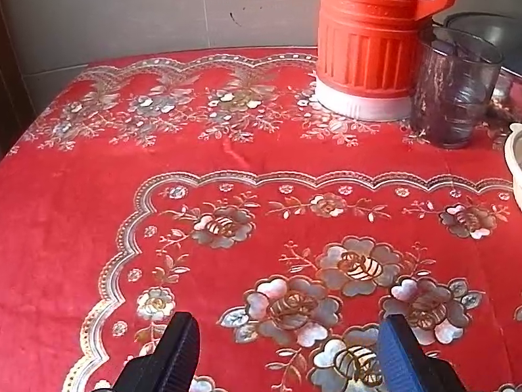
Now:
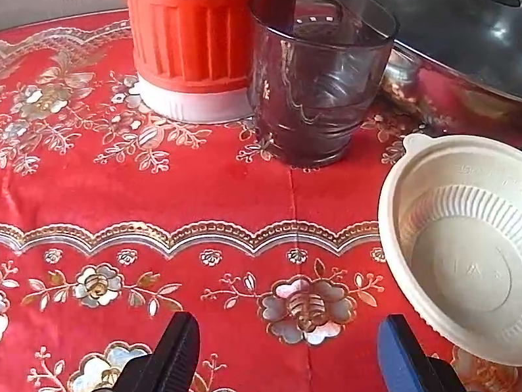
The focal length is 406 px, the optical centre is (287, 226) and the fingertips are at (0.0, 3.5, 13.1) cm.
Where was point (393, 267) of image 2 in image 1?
out of view
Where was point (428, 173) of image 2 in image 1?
out of view
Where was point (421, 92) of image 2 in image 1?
[513, 103]
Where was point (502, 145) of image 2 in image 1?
out of view
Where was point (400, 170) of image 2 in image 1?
[512, 140]
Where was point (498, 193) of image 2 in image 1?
out of view
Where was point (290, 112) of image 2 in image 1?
[442, 108]
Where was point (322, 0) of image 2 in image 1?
[449, 43]
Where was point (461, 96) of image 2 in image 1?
out of view
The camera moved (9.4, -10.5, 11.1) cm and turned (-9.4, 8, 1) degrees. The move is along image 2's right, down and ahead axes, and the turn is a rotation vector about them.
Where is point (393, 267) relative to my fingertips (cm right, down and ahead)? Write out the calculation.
Same point in image 1: out of view, so can't triangulate
Estimated depth ≈ 18.4 cm
Right of the camera = (x − centre x) × depth ÷ focal length = (393 − 287) × 18.4 ÷ 406 = 4.8 cm
Down from the camera = (y − centre y) × depth ÷ focal length = (267 − 226) × 18.4 ÷ 406 = 1.9 cm
Offset = (right, down, depth) − fingertips = (4.8, 1.9, 18.4) − (0.0, 3.5, 13.1) = (4.8, -1.6, 5.3) cm
Between the fingers? no
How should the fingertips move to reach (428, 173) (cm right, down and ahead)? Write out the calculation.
Same point in image 1: out of view, so can't triangulate
Estimated depth ≈ 23.2 cm
Right of the camera ≈ 8.5 cm
Down from the camera ≈ -3.2 cm
Offset = (right, down, depth) − fingertips = (8.5, -3.2, 23.2) − (0.0, 3.5, 13.1) = (8.5, -6.7, 10.1) cm
Between the fingers? no
